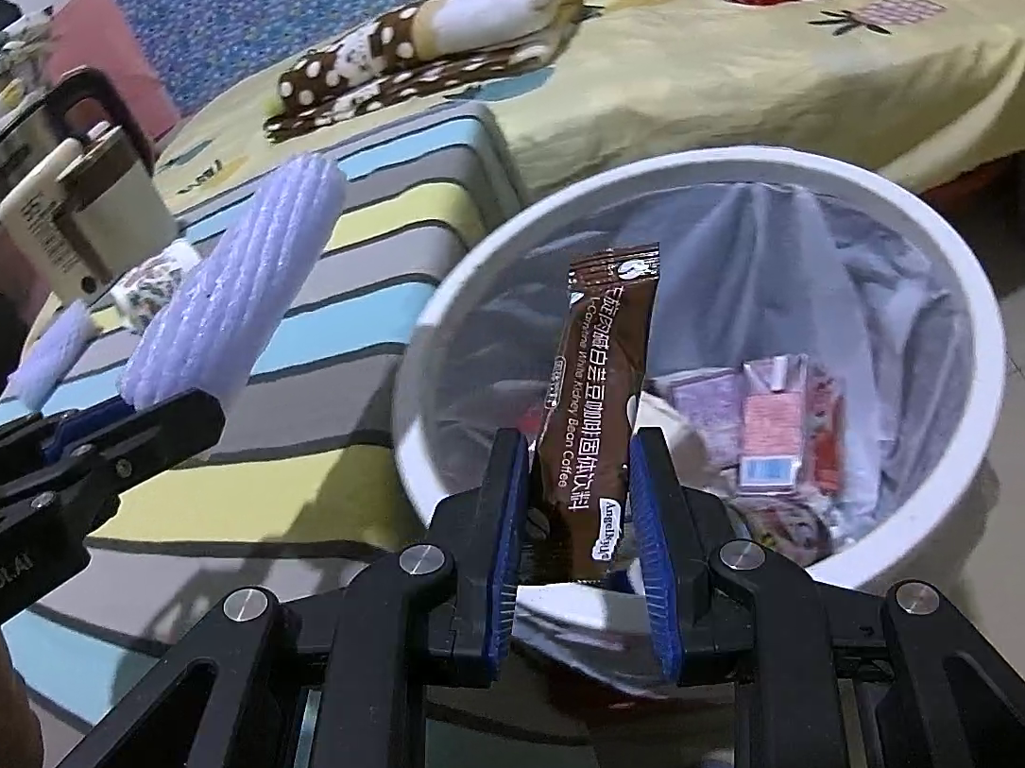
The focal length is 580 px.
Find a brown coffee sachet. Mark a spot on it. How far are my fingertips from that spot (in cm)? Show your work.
Where the fingertips would meet: pixel (572, 465), depth ≈ 12.9 cm
Brown coffee sachet: pixel (600, 396), depth ≈ 13.4 cm
Forward = object depth - fingertip depth = 13.4 - 12.9 = 0.5 cm
Right of the fingertips ≈ 0.7 cm
Down from the fingertips ≈ -1.5 cm
Distance = sqrt(forward^2 + right^2 + down^2) = sqrt(0.5^2 + 0.7^2 + (-1.5)^2) = 1.7 cm
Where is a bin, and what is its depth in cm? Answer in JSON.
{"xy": [987, 396], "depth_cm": 15.1}
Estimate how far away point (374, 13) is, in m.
1.35
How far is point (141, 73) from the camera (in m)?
1.30
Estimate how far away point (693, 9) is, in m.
0.74
